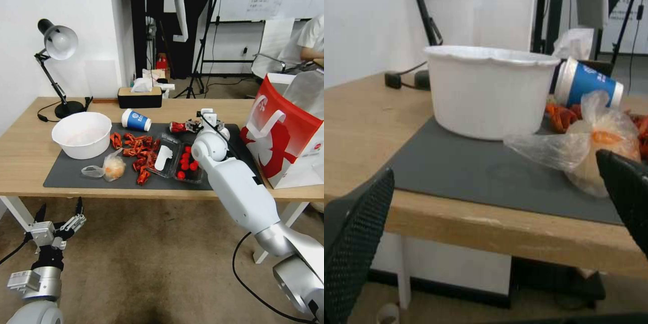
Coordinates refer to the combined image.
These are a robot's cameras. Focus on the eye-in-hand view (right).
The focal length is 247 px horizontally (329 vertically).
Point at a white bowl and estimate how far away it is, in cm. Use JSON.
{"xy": [488, 91], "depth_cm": 33.5}
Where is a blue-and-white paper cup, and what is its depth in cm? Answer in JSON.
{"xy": [585, 83], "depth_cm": 49.7}
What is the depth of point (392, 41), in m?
0.866
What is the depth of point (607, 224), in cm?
22.2
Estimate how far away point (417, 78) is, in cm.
66.8
